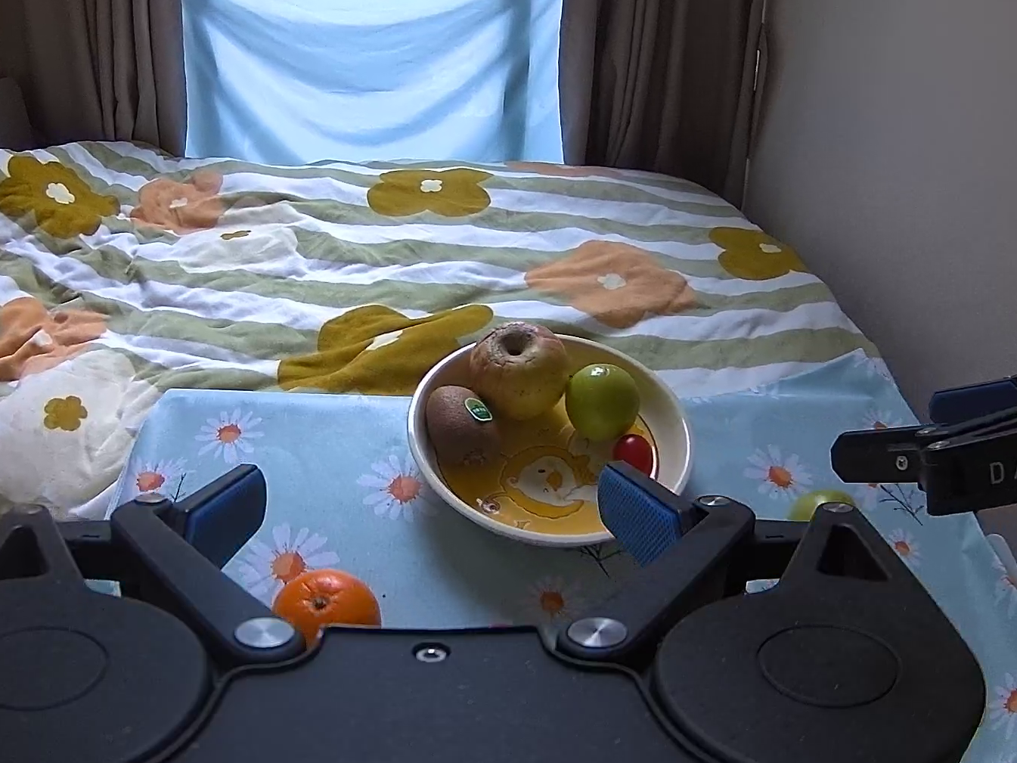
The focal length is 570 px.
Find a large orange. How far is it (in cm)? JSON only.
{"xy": [320, 598], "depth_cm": 25.9}
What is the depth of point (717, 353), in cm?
75.6
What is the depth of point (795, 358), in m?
0.714
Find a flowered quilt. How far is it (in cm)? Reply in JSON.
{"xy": [81, 280], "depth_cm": 92.3}
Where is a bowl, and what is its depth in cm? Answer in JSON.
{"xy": [543, 448], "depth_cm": 39.1}
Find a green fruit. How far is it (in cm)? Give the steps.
Location: (601, 393)
Opposite edges: (602, 364), (602, 440)
Span in pixels = 440 - 364 = 76 px
Real span: about 5.3 cm
Distance from the camera = focal length * real span / span in pixels = 570 * 5.3 / 76 = 39.8 cm
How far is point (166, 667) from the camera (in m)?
0.051
